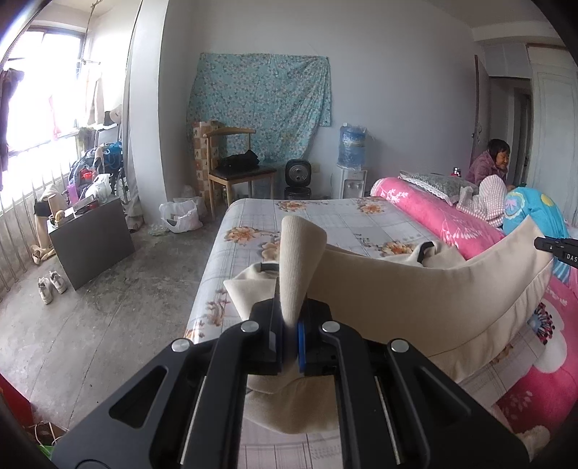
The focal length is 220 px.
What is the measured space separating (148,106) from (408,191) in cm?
174.9

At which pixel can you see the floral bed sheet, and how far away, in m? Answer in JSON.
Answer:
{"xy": [318, 217], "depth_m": 0.671}

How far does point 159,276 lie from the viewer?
1077 millimetres

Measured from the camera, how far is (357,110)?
189.0 centimetres

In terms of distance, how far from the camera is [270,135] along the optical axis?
1948 mm

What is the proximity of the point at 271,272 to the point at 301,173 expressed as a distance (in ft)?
5.497

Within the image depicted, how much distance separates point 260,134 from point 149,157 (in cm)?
102.4

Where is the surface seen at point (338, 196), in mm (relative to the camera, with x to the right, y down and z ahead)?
(464, -332, 2101)

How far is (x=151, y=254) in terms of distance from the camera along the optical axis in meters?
1.244

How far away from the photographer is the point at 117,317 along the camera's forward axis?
30.20 inches

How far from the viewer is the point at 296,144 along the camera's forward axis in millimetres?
2006

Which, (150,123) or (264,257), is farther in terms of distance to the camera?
(150,123)

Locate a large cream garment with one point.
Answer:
(415, 289)

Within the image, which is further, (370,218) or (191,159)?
(191,159)

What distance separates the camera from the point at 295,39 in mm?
1537

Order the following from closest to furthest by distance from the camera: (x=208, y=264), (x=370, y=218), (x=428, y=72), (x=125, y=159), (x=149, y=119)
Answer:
1. (x=208, y=264)
2. (x=370, y=218)
3. (x=149, y=119)
4. (x=125, y=159)
5. (x=428, y=72)

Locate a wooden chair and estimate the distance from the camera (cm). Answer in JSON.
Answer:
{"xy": [260, 172], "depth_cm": 147.0}

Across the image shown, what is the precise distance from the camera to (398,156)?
2.109 m

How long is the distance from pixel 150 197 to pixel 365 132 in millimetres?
1915

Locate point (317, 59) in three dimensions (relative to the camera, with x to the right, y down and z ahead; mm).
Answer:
(259, -1616, 1635)
